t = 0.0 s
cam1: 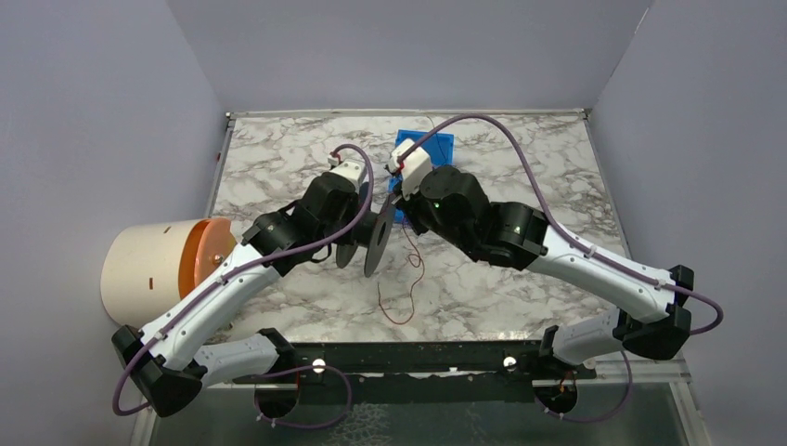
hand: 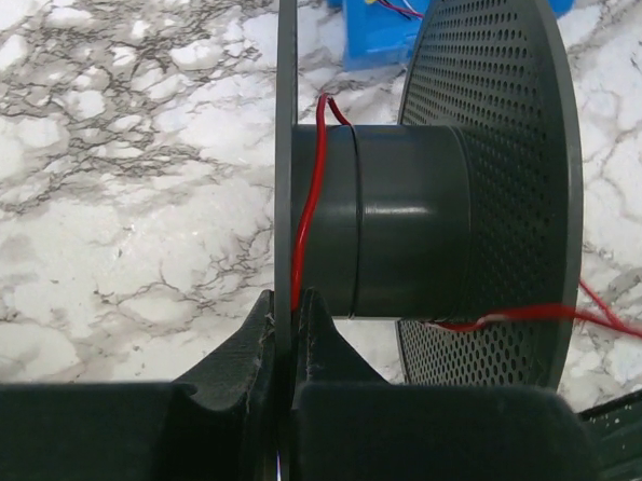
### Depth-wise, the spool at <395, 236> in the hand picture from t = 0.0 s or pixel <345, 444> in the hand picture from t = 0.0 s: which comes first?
pixel <345, 444> in the hand picture from t = 0.0 s

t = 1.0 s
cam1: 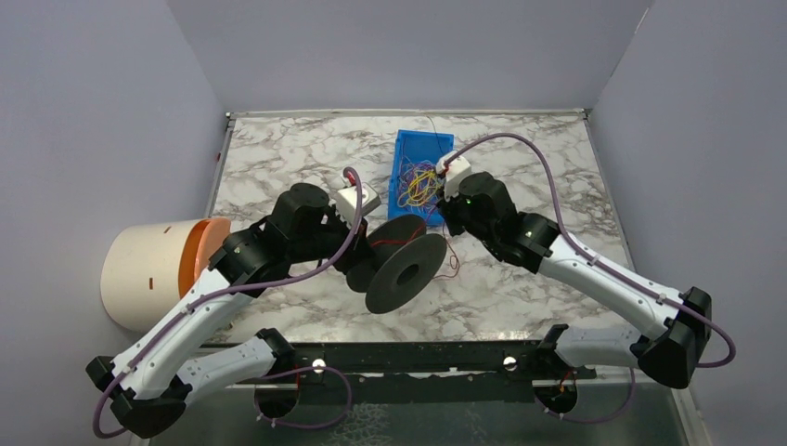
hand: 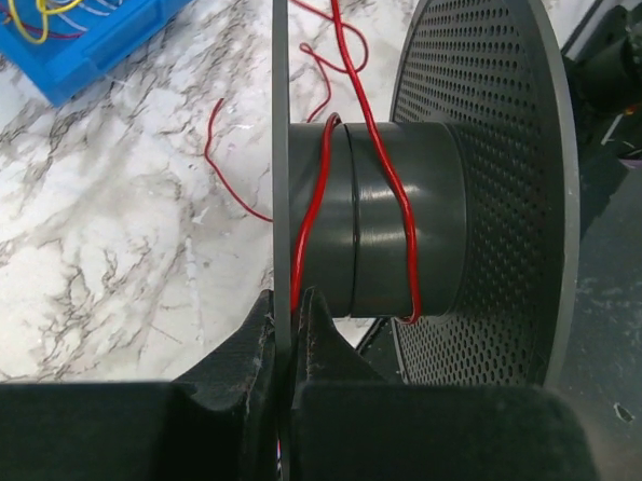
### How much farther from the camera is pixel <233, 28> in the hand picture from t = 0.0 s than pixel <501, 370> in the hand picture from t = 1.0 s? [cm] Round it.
23 cm

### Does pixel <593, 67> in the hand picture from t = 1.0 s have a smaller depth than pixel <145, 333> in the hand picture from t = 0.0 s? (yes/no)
no

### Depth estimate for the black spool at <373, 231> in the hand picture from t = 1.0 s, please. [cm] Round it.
15 cm

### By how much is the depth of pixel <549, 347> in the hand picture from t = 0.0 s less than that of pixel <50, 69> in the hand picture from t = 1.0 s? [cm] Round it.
22 cm

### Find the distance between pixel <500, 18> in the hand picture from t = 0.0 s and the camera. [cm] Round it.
13 cm

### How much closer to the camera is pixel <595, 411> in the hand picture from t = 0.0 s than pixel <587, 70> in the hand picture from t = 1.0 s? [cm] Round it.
10 cm

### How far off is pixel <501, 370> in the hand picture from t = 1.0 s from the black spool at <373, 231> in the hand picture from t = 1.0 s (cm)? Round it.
5 cm

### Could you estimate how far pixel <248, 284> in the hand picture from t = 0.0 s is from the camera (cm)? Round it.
36 cm

